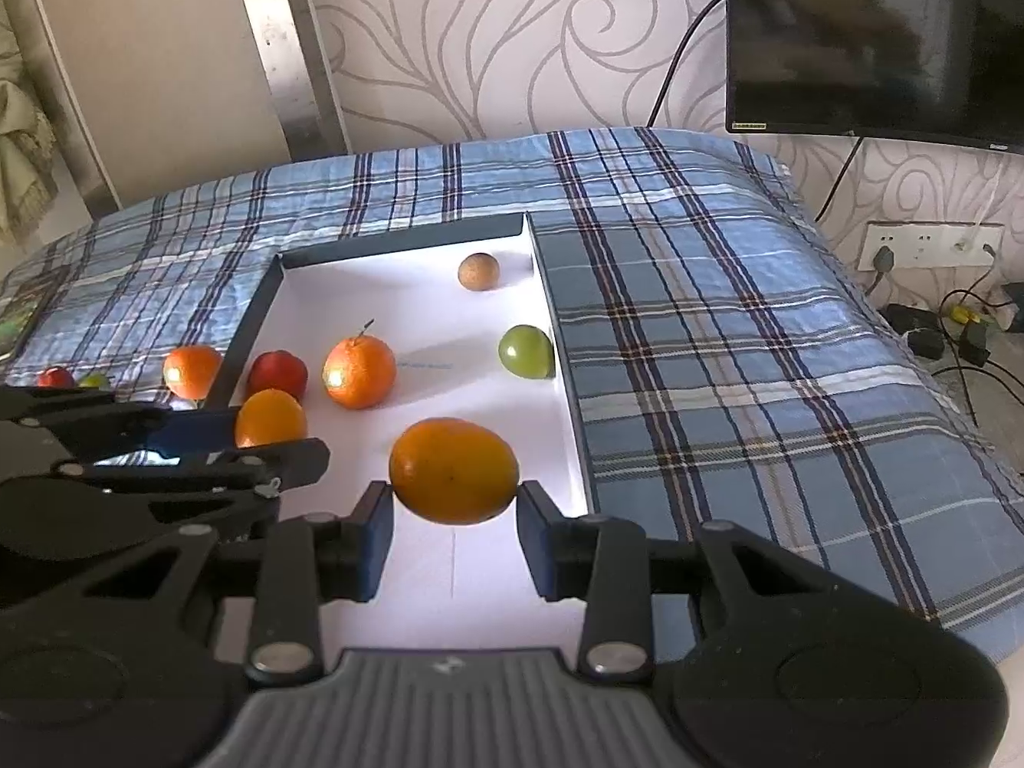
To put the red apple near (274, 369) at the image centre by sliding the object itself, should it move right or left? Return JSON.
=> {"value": "right"}
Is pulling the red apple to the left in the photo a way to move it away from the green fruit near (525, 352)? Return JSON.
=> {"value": "yes"}
